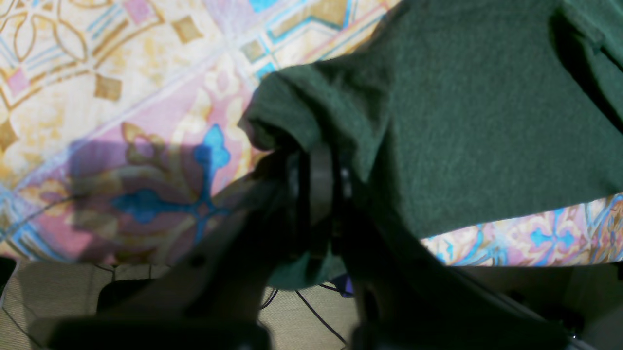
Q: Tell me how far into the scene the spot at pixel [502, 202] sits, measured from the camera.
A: Approx. 16.4 centimeters
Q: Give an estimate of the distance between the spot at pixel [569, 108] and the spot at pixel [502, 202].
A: Approx. 7.7 centimeters
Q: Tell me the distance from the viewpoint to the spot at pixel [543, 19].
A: Approx. 14.6 centimeters
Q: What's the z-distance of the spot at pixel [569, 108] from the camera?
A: Approx. 16.8 centimeters
